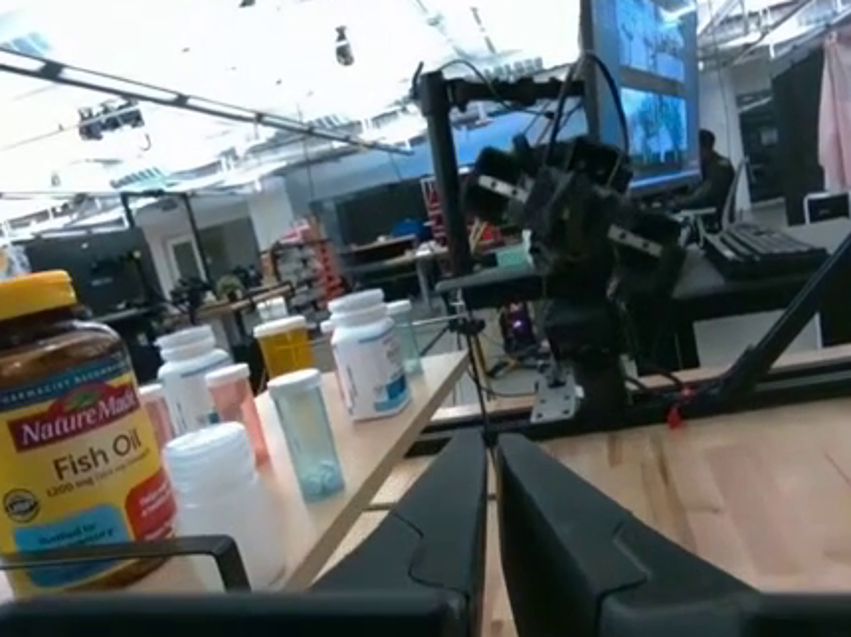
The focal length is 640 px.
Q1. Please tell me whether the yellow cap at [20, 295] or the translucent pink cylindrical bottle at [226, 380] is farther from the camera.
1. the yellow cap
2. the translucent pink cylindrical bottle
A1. 2. the translucent pink cylindrical bottle

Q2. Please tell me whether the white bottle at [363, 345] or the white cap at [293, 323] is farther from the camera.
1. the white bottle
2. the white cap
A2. 2. the white cap

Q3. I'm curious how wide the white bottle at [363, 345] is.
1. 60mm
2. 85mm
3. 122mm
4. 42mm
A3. 4. 42mm

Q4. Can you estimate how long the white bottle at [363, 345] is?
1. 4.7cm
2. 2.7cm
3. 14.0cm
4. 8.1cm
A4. 4. 8.1cm

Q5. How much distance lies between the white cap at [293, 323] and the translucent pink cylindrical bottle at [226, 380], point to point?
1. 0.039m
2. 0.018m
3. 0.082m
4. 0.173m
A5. 4. 0.173m

